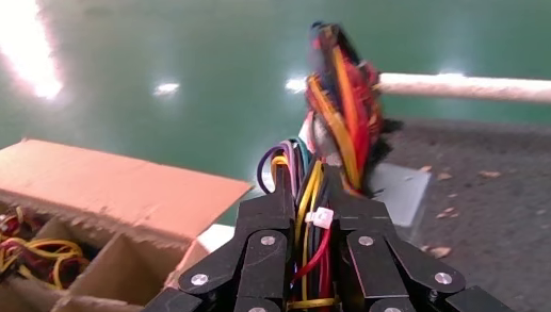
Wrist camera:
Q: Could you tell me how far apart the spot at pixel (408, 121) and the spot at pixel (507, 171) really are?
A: ~14.0 cm
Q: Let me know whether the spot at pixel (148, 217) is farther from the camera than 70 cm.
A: no
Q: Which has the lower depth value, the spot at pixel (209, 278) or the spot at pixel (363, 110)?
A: the spot at pixel (209, 278)
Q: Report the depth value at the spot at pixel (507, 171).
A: ~52.8 cm
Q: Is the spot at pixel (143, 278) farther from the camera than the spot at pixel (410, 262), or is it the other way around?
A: the spot at pixel (143, 278)
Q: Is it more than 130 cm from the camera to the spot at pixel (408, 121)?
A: no
